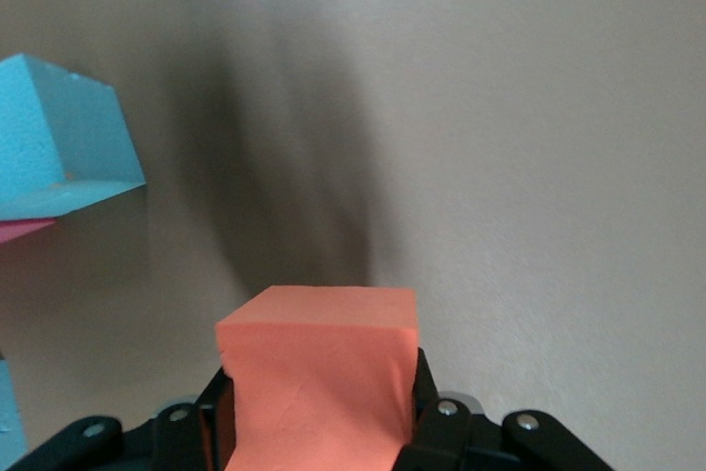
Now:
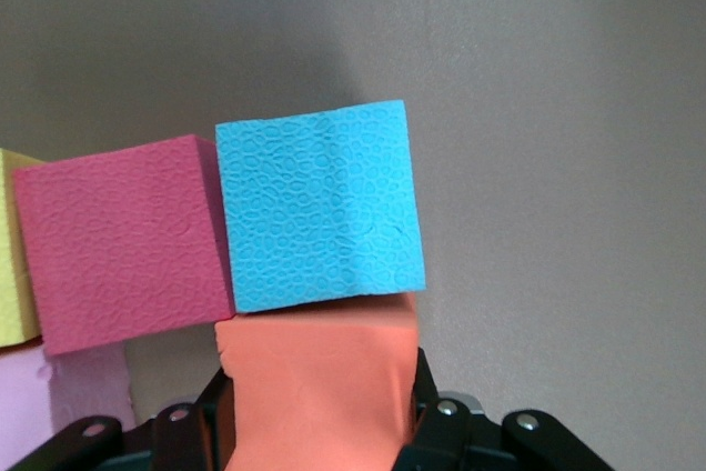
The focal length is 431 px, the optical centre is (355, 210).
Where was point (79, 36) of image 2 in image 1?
out of view
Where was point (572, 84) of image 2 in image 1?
[249, 11]
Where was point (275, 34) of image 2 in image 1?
[21, 20]
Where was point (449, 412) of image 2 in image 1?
on the gripper
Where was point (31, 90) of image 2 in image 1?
out of view
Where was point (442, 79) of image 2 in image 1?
[150, 29]
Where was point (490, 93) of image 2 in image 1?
[187, 33]
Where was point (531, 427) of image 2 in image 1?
on the gripper
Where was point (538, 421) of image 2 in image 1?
on the gripper
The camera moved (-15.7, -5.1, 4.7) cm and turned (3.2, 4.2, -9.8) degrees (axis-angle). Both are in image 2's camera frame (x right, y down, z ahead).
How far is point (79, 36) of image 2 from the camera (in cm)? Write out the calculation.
Same point in image 1: out of view, so can't triangulate
Depth by eye ≈ 19.6 cm
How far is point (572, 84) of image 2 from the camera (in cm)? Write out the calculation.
Same point in image 1: (249, 11)
Lens distortion: small
Without the rotation = (249, 11) rotated by (-3.2, -4.2, 9.8) degrees = (252, 19)
Parallax in x = 252 - 572 = -320 px
Pixels from centre = 252 - 355 = -103 px
Depth = (focal length · move right - pixels from centre · move ahead) / parallax = (431 · (-15.7) - (-103) · 4.7) / (-320) = (-6766.7 - (-484.1)) / (-320) = -6282.6 / (-320) = 19.6 cm
